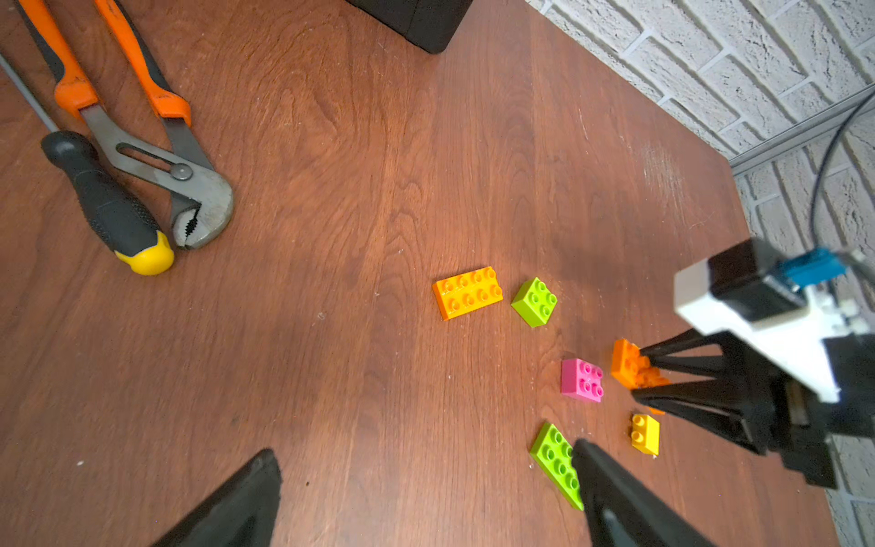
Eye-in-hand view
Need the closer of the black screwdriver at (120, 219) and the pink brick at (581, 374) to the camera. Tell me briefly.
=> The black screwdriver, by the look of it.
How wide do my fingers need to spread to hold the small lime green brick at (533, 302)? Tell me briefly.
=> I'd say 39 mm.
